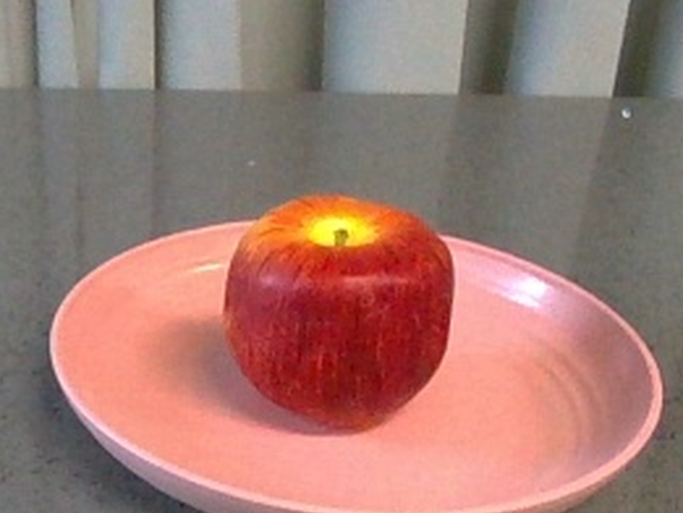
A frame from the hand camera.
Input: Compared with the spot at pixel (x=671, y=200), is the spot at pixel (x=147, y=37) closer to the camera? Return a boolean.
Output: false
Input: Judge whether the spot at pixel (x=433, y=315) lies more than 590 millimetres away from the camera. Return a boolean.
Output: false
Input: what is distance of the spot at pixel (x=655, y=328) to the camera
Roughly is fine.
Output: 442 millimetres
Input: is the spot at pixel (x=490, y=192) closer than 280 millimetres to the camera
Return a boolean.
Output: false
Input: Is the separation between the spot at pixel (x=584, y=14) and the camera under 1500 millimetres? Return a boolean.
Output: true
Input: what's the real distance the spot at pixel (x=584, y=14) to the spot at pixel (x=671, y=200)
Roughly is fine.
Output: 205 millimetres
Input: If you stretched a string from the spot at pixel (x=490, y=192) straight to the spot at pixel (x=147, y=37), how long would it be? Roughly is fine.
Output: 269 millimetres
Input: From where this photo was taken, how far away is the spot at pixel (x=113, y=380)? Roughly is fine.
Output: 340 millimetres
